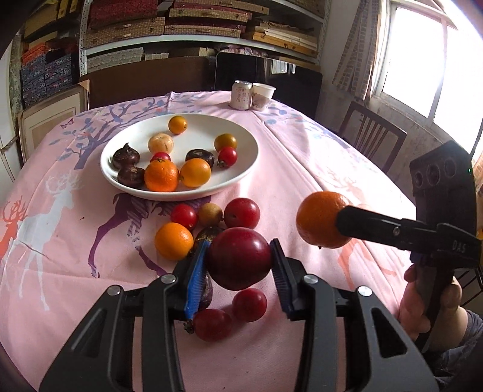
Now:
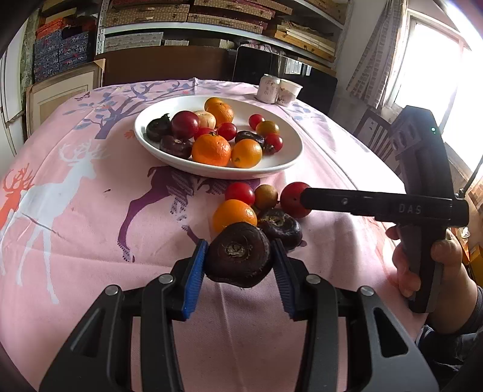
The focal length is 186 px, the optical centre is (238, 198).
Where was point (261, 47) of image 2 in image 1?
[241, 51]
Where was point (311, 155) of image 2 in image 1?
[277, 161]
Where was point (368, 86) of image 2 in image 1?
[353, 78]
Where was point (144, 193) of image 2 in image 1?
[108, 219]
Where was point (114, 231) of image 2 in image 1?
[86, 253]
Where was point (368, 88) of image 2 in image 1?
[354, 80]
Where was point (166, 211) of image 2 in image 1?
[124, 234]
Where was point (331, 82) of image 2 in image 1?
[316, 77]
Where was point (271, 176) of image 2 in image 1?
[223, 191]
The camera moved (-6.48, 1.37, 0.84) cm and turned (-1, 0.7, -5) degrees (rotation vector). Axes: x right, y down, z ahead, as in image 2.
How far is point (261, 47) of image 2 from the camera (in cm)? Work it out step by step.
In image 1: (241, 51)
Lens distortion: too large to triangulate
Estimated depth: about 103.1 cm
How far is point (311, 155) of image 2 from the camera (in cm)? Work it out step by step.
In image 1: (277, 161)
Lens distortion: too large to triangulate
Estimated depth: about 32.3 cm
